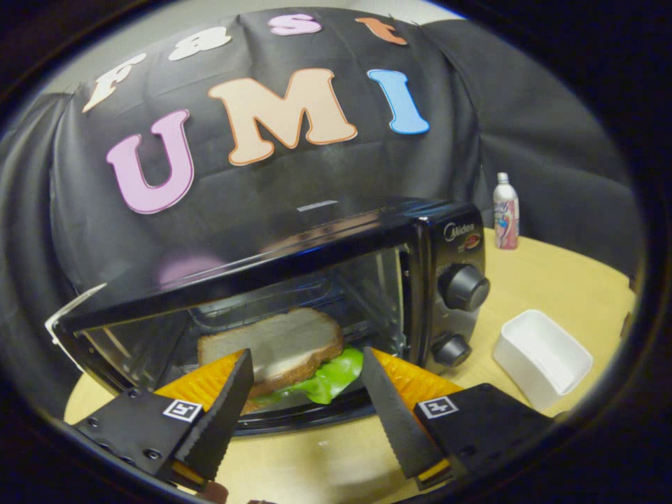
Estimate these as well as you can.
**Question:** For this photo, is the spot at <377, 231> or the spot at <460, 330> closer to the camera?
a) the spot at <377, 231> b) the spot at <460, 330>
**Answer:** a) the spot at <377, 231>

**Question:** Given 200mm, is the spot at <475, 292> nearer the camera than that?
a) Yes b) No
**Answer:** a) Yes

**Question:** How far away does the spot at <127, 235> sit from the point where this was shot?
a) 210mm b) 452mm
**Answer:** b) 452mm

**Question:** Is the camera more than 1000mm away from the spot at <248, 187>?
a) Yes b) No
**Answer:** b) No

**Question:** For this image, determine the depth of the spot at <292, 347>.
a) 58mm b) 89mm c) 38mm d) 138mm
**Answer:** d) 138mm

**Question:** What's the as-the-crow-flies distance from the spot at <295, 393> to the spot at <292, 347>?
a) 15mm b) 38mm c) 24mm
**Answer:** b) 38mm

**Question:** How far is the spot at <248, 187> from the spot at <377, 231>?
a) 1115mm b) 519mm c) 241mm d) 2396mm
**Answer:** b) 519mm

